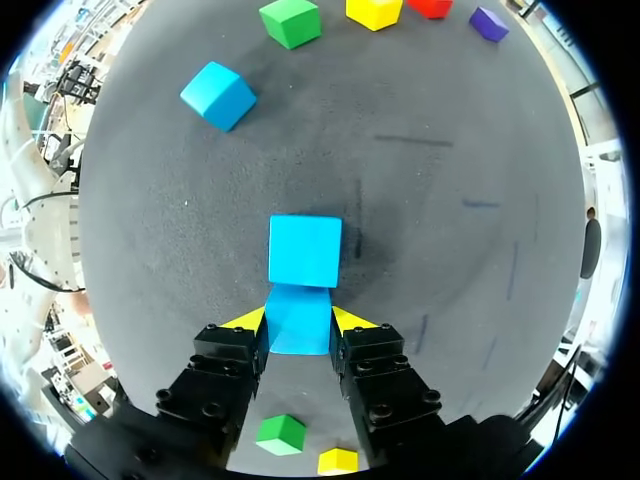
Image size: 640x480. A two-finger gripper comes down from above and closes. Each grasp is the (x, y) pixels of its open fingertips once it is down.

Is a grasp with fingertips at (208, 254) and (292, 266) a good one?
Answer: No

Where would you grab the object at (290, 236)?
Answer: [[260, 243], [358, 247]]

